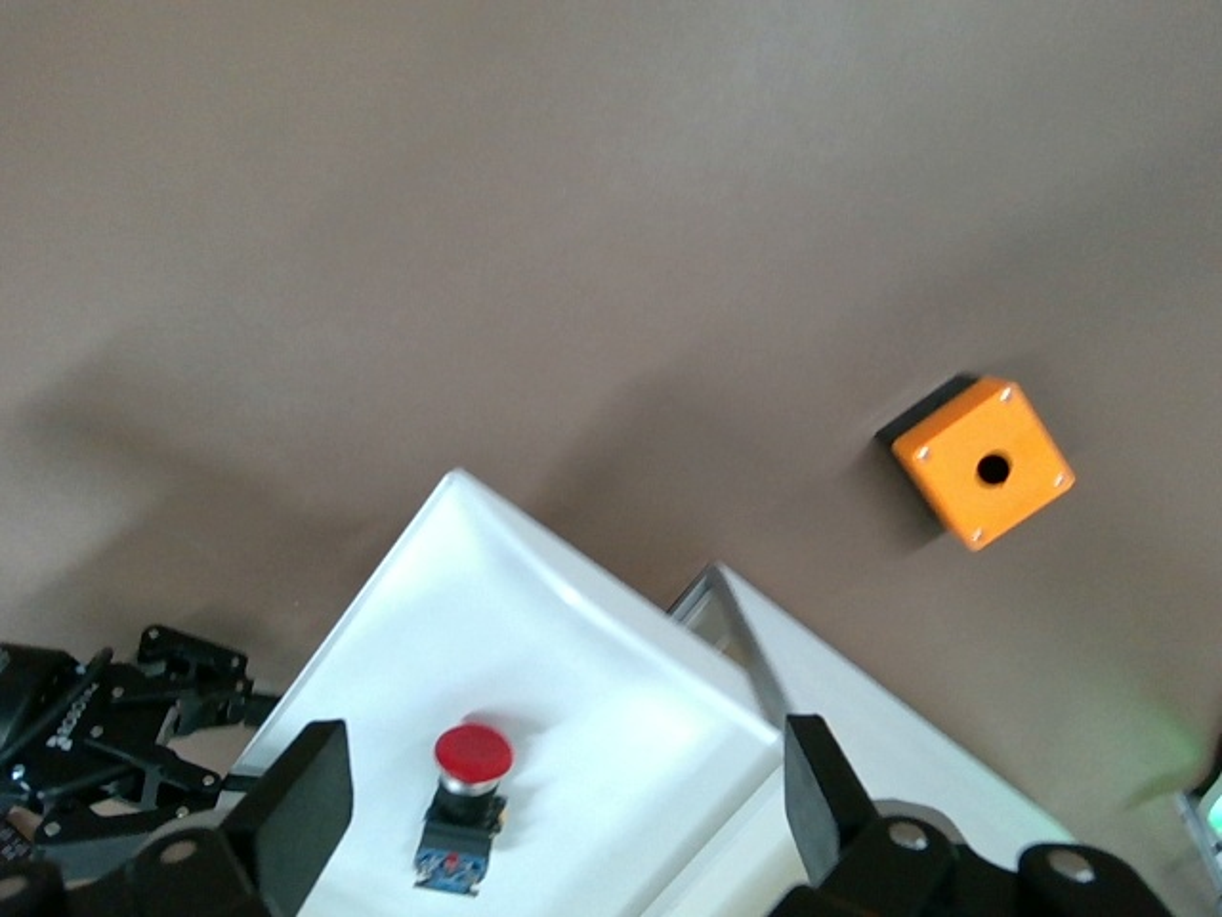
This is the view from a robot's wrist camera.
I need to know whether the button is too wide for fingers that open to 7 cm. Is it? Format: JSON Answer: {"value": false}
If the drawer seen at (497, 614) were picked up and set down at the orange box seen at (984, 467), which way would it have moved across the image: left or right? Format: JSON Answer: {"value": "right"}
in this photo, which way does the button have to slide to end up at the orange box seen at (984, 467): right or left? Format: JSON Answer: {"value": "right"}
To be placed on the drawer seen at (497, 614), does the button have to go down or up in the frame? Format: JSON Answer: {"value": "up"}
